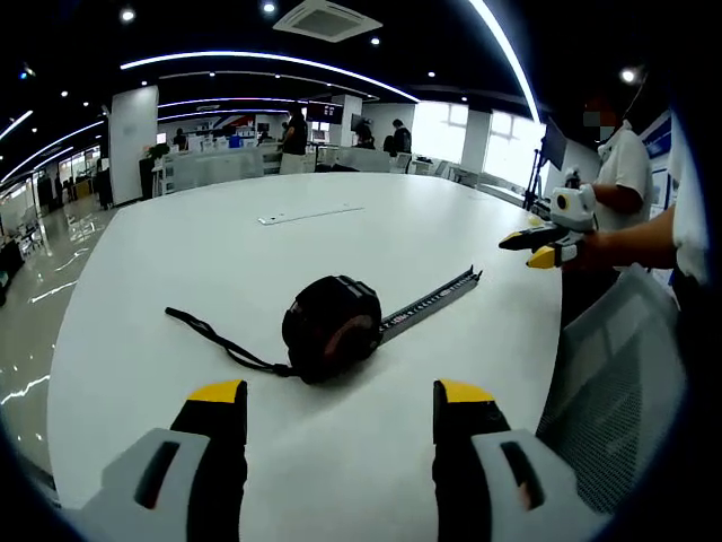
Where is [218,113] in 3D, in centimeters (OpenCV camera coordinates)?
(-381.9, -462.9, 485.4)

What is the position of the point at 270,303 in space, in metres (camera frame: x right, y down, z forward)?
(-0.099, 0.034, 0.278)

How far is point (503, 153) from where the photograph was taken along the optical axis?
436.2cm

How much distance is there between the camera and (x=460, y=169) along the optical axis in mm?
4998

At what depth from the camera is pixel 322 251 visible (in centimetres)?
40.8

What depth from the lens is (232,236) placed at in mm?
424

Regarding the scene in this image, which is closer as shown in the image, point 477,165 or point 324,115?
point 324,115

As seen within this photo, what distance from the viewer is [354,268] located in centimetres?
37.1

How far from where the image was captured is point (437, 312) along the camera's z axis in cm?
30.0

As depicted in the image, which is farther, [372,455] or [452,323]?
[452,323]

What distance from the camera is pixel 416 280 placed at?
1.186 feet

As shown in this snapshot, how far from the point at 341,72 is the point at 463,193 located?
518.9cm

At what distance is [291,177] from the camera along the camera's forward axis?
1.016 meters

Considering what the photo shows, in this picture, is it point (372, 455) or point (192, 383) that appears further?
point (192, 383)

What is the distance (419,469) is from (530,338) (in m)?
0.252

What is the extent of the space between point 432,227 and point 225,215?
541mm

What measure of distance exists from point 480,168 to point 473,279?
6.049 meters

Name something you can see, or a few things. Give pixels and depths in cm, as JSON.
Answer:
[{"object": "case", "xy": [331, 325], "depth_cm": 16.6}]
